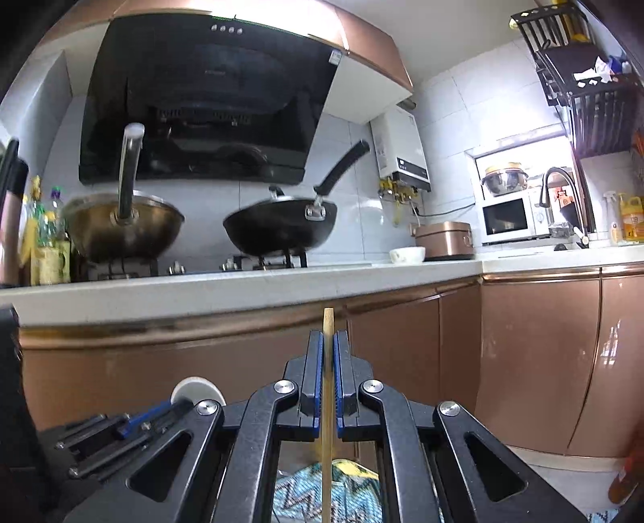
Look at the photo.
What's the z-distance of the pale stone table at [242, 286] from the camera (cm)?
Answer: About 29.9 centimeters.
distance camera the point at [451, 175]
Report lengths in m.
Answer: The point at [451, 175] sits about 1.315 meters away.
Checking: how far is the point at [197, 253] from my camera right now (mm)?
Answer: The camera is 779 millimeters from the point at [197, 253].
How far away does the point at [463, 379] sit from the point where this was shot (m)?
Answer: It's roughly 0.654 meters from the lens.
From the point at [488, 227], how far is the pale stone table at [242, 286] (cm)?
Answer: Somewhere around 133.7 centimeters.
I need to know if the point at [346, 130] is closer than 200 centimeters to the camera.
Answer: yes
